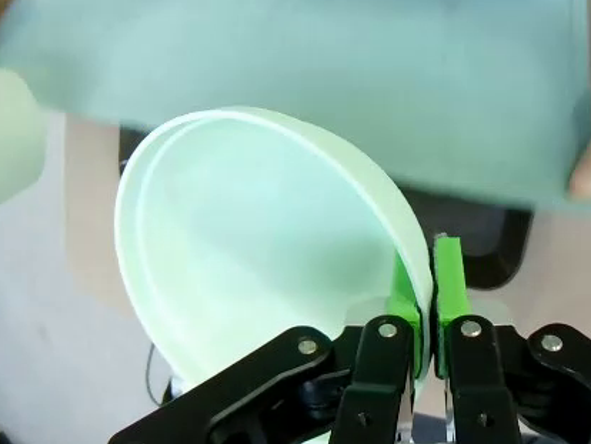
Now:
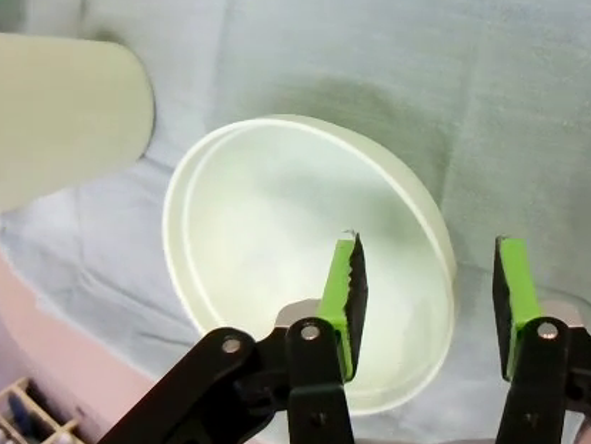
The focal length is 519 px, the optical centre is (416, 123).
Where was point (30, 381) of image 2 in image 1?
[1, 434]
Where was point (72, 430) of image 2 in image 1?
out of view
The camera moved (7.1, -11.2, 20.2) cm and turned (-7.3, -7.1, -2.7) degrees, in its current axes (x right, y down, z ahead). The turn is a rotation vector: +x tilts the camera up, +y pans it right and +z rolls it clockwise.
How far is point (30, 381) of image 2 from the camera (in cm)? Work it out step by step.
Match in image 1: (1, 434)
Lens distortion: too large to triangulate
Depth: about 221.3 cm
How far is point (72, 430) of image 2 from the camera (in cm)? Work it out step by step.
Match in image 1: out of view, so can't triangulate
Depth: about 209.6 cm
